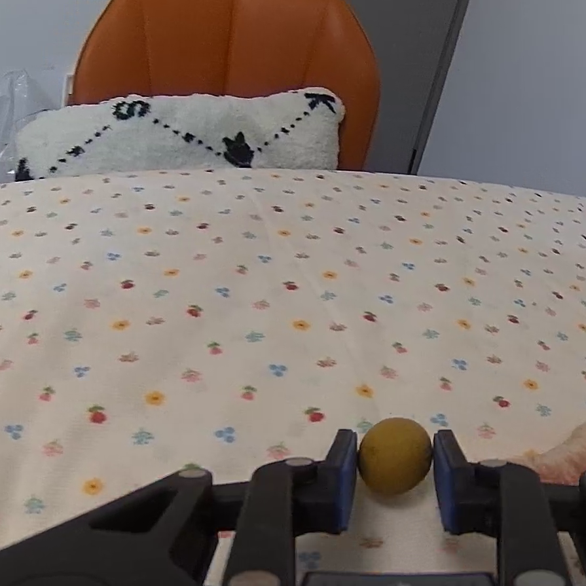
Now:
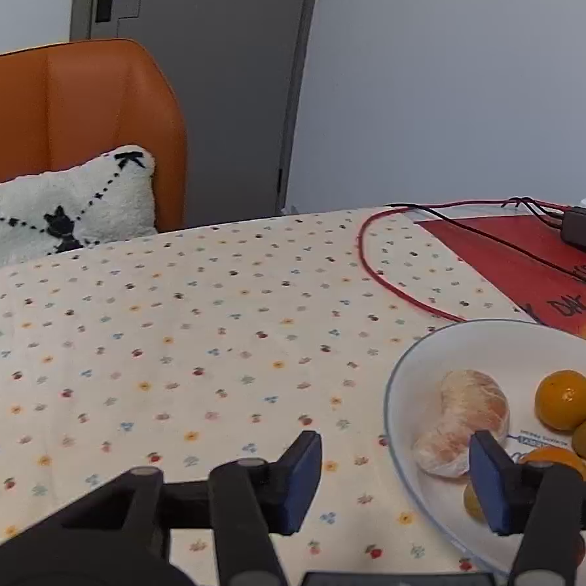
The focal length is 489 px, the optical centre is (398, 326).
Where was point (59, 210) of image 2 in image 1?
[239, 136]
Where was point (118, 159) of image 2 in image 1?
[308, 98]
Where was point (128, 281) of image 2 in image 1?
[394, 213]
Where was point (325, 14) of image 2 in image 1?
[483, 4]
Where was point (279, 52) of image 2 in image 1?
[431, 32]
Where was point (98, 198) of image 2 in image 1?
[284, 133]
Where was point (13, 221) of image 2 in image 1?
[188, 137]
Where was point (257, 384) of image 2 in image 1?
[573, 343]
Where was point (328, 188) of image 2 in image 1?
[465, 175]
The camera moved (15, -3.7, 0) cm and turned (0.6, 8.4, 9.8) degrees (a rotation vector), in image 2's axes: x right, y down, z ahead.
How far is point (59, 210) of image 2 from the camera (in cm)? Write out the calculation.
In image 1: (239, 136)
Lens distortion: too large to triangulate
Estimated depth ≈ 57.4 cm
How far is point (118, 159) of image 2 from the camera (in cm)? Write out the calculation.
In image 1: (308, 98)
Lens distortion: too large to triangulate
Estimated depth ≈ 63.1 cm
